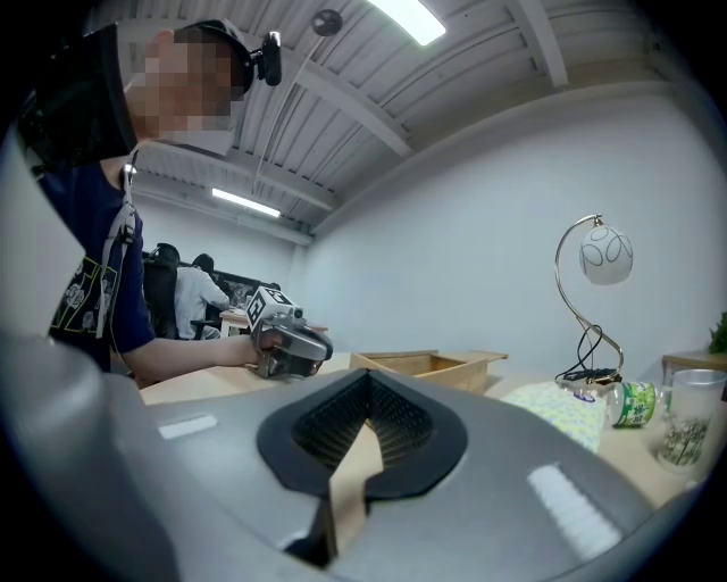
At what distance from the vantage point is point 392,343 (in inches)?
56.23

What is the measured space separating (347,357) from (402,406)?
485 mm

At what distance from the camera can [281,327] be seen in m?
0.268

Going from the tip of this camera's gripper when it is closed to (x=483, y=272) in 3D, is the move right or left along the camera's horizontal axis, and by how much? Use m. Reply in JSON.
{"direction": "right", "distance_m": 0.758}

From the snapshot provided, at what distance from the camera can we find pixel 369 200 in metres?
2.111

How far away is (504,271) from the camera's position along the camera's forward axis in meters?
0.878

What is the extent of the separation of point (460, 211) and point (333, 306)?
1828mm

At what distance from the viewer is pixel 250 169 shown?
6.155ft

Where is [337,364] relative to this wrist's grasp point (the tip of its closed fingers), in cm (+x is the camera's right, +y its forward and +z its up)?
(-7.1, 32.8, -15.5)

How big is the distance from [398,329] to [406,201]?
1.243m

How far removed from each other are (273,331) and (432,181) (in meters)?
1.729

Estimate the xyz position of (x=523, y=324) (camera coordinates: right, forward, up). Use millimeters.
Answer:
(886, 760, -213)

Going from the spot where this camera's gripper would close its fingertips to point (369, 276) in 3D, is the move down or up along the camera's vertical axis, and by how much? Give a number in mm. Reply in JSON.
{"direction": "up", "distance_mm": 164}

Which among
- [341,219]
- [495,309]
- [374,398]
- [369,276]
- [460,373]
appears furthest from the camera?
[341,219]

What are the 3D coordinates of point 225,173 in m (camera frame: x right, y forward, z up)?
(-2.380, 2.067, 1.916)

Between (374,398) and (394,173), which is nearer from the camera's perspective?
(374,398)

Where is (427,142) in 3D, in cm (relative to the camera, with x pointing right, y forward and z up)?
(61.1, 136.6, 145.4)

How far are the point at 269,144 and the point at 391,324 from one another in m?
2.772

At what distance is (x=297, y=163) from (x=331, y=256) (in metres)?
1.536

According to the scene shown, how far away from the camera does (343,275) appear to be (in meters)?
2.235

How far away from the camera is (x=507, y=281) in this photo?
86.1 centimetres

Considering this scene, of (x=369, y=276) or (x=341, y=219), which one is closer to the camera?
(x=369, y=276)

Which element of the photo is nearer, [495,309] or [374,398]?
[374,398]

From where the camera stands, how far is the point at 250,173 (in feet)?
6.242

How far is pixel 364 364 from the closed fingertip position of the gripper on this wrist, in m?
0.112

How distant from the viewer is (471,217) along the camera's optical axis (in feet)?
3.528

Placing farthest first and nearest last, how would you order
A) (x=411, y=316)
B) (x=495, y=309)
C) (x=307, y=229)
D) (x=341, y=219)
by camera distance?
(x=307, y=229)
(x=341, y=219)
(x=411, y=316)
(x=495, y=309)
